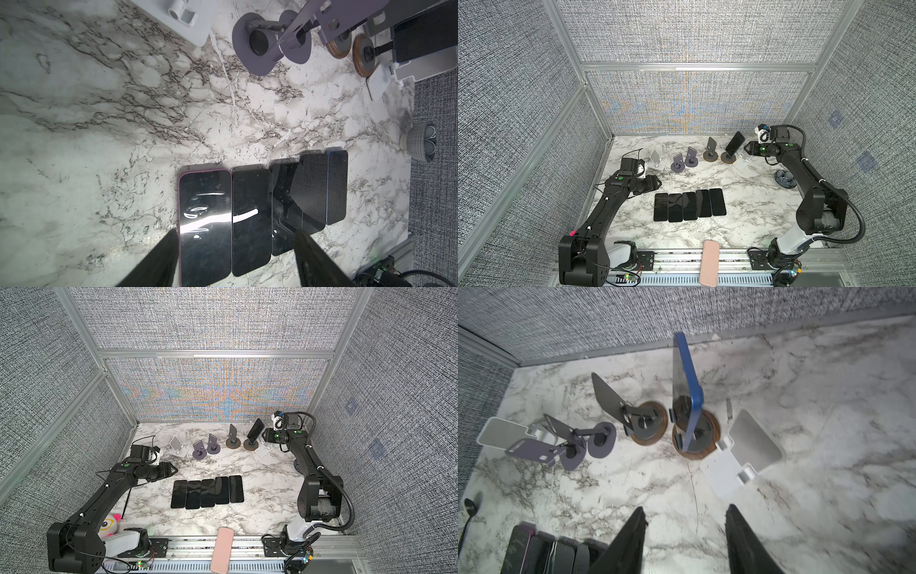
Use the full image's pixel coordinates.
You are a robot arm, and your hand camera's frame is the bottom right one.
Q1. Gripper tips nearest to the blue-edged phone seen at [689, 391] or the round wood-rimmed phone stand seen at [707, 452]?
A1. blue-edged phone

